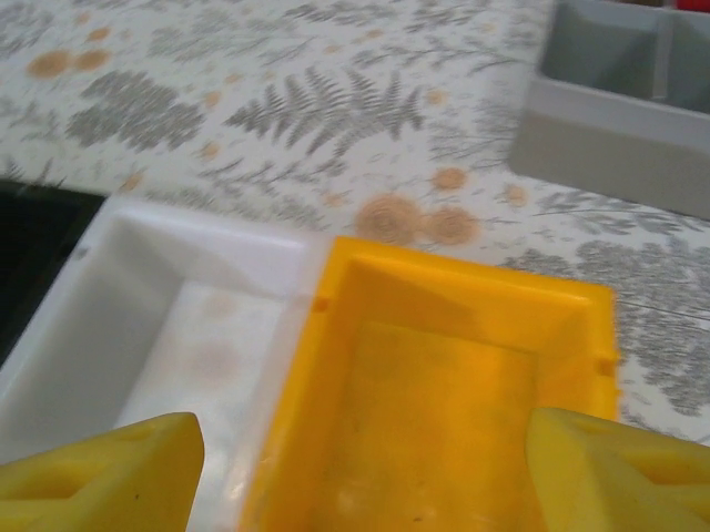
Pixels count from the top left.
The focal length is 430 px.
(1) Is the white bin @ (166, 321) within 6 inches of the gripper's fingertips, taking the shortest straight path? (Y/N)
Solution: N.
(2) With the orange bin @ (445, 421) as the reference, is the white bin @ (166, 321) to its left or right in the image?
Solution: left
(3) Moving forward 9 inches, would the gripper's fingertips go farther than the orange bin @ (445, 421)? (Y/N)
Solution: Y.
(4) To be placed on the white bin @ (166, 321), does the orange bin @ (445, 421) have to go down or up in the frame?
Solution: up
